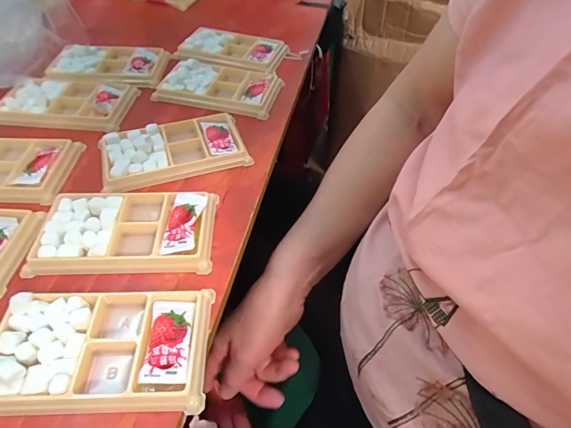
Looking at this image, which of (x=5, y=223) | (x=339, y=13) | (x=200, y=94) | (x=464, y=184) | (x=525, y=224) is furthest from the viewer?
(x=339, y=13)

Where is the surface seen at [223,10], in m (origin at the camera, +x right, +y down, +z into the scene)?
(-0.111, -0.366, 0.673)

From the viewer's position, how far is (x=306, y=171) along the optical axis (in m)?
0.95

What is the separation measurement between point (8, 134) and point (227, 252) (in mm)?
294

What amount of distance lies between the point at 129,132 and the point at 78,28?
1.008 feet

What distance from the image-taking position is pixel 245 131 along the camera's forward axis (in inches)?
15.87

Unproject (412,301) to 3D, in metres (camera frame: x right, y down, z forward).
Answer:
(0.088, 0.060, 0.258)

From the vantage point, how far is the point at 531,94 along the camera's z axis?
0.16 meters

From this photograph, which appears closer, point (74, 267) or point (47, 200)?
point (74, 267)

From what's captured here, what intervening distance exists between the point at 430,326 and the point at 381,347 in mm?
37

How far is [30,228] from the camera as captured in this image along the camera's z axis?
0.30m

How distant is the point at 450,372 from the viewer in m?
0.23

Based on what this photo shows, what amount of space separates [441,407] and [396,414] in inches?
1.22

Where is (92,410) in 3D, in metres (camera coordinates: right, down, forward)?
(-0.113, 0.115, 0.219)

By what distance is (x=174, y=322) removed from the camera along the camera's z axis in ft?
0.81

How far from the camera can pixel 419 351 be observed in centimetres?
24.1

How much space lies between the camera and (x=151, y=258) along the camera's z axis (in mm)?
279

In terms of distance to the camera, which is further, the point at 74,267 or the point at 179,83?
the point at 179,83

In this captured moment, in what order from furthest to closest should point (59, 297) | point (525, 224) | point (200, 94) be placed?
point (200, 94) > point (59, 297) > point (525, 224)

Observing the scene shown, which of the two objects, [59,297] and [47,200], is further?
[47,200]

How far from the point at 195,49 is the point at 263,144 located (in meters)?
0.20

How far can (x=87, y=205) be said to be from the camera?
0.31m

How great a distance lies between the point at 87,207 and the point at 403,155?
0.926 feet
